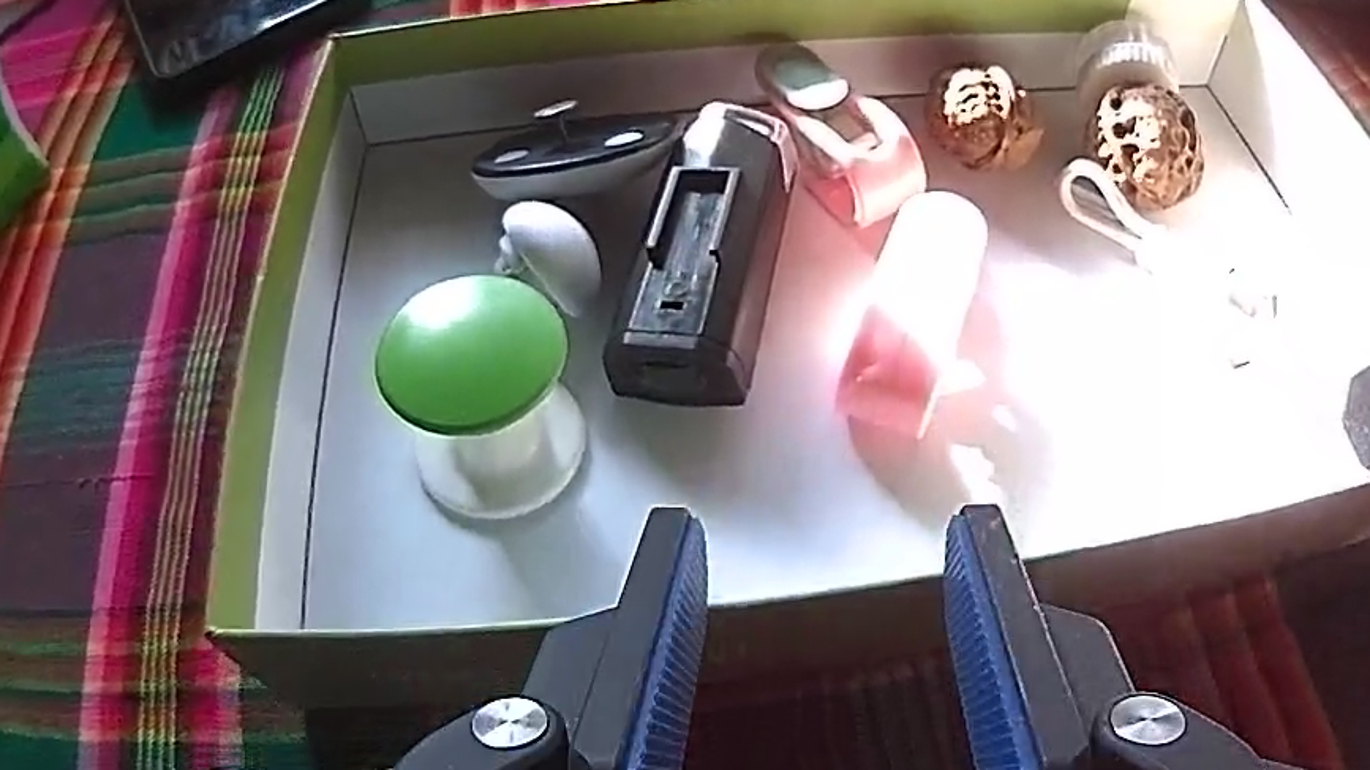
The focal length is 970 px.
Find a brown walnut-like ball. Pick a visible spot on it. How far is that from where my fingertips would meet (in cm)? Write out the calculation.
Where the fingertips would meet: at (821, 541), depth ~ 13.1 cm
Brown walnut-like ball: at (1143, 136), depth ~ 21.6 cm
Ahead = object depth - fingertip depth = 21.6 - 13.1 = 8.5 cm
Right of the fingertips ~ 7.5 cm
Down from the fingertips ~ -7.0 cm
Total distance = sqrt(ahead**2 + right**2 + down**2) = sqrt(8.5**2 + 7.5**2 + (-7.0)**2) = 13.3 cm
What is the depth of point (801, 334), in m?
0.201
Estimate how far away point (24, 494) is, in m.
0.158
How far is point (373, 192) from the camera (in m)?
0.218
